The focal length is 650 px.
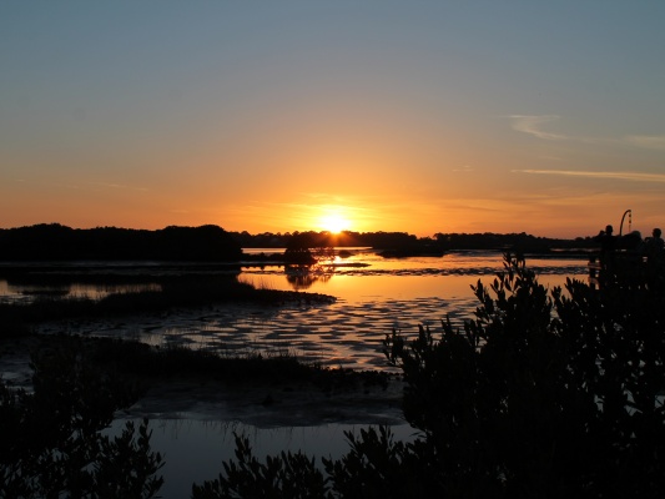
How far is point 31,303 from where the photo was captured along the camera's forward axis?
3145 cm

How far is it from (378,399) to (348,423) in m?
1.65

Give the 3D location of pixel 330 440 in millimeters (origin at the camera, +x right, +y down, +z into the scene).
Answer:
(-42, 3255, 11102)

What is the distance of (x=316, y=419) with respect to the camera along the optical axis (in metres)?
12.4

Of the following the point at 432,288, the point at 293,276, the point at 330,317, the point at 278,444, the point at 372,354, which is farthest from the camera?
the point at 293,276

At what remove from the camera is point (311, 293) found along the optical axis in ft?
132

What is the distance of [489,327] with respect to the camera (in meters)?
6.28

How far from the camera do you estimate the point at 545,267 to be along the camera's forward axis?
66.8m

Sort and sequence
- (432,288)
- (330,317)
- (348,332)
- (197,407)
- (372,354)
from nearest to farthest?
(197,407)
(372,354)
(348,332)
(330,317)
(432,288)

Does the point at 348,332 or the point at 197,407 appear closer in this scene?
the point at 197,407

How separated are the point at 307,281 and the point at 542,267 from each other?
85.0 feet

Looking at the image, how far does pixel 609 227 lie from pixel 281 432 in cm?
1626

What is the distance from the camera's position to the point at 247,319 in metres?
28.5

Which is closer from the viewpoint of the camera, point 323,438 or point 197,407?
point 323,438

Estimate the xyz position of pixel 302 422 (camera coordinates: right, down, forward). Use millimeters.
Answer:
(-562, 3243, 12251)

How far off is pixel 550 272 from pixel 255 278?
84.9 ft

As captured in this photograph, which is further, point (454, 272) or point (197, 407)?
point (454, 272)

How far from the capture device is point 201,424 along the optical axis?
12.2m

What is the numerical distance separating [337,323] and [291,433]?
50.1 feet

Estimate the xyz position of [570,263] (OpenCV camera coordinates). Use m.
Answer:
(27.90, 1.69, 76.91)

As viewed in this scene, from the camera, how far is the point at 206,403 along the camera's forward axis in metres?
13.8

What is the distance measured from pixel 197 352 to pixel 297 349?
3.61 meters

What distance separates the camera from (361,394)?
14088 millimetres
